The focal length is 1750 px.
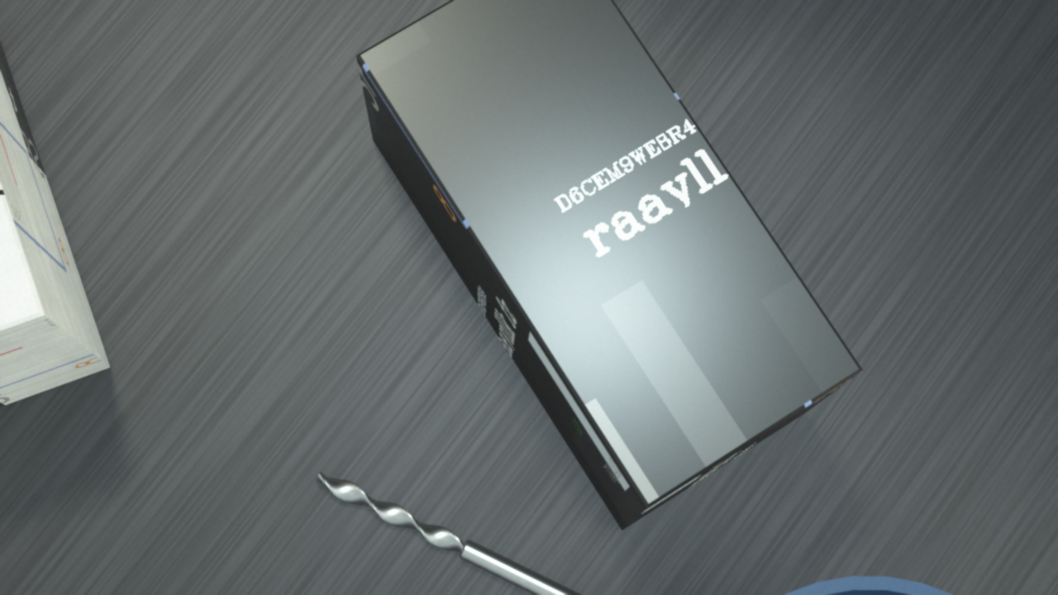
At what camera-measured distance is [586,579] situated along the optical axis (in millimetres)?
463

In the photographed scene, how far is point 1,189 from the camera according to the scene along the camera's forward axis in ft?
1.323

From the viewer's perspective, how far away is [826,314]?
1.573ft

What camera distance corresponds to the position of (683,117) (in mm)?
415

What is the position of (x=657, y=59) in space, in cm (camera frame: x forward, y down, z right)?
(49.3, -6.7, 3.6)

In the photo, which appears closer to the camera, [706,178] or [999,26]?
[706,178]

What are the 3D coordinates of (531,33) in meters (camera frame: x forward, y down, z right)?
(0.418, -0.063, 0.000)

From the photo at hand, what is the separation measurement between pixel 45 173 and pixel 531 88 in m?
0.149

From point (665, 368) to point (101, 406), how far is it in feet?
0.527

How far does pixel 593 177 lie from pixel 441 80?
0.140 ft

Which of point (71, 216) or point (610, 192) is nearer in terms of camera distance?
point (610, 192)

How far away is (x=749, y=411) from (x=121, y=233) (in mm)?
185

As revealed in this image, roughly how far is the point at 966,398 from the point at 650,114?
130 mm

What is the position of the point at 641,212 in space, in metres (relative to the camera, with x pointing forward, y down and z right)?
(0.410, -0.020, 0.026)

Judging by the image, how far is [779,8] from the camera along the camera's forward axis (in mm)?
497

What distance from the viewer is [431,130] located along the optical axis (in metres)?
0.412

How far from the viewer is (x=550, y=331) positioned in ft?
1.323

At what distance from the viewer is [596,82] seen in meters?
0.416

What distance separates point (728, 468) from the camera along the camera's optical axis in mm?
470

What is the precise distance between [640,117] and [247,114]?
127 millimetres

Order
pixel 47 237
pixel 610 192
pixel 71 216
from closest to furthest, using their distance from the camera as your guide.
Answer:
pixel 610 192 < pixel 47 237 < pixel 71 216

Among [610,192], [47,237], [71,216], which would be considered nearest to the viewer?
[610,192]

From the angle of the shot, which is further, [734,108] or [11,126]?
[734,108]
